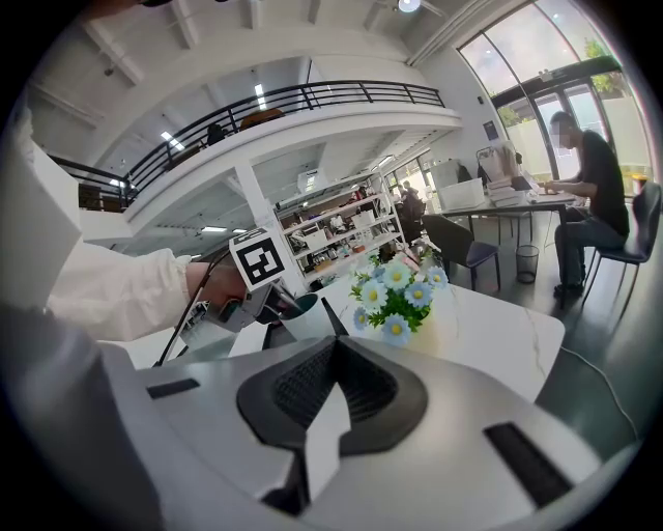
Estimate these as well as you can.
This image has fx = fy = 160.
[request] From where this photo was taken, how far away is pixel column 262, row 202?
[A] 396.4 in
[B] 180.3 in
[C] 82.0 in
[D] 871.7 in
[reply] [C] 82.0 in
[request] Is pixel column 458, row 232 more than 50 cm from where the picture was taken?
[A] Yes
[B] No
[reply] [A] Yes
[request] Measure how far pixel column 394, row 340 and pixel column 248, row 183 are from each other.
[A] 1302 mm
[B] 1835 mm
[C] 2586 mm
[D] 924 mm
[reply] [C] 2586 mm
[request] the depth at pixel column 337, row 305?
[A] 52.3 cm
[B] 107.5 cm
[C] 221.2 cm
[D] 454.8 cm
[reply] [A] 52.3 cm
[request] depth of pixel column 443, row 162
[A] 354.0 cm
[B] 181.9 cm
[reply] [A] 354.0 cm
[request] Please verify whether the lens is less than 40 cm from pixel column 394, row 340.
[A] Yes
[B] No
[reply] [A] Yes
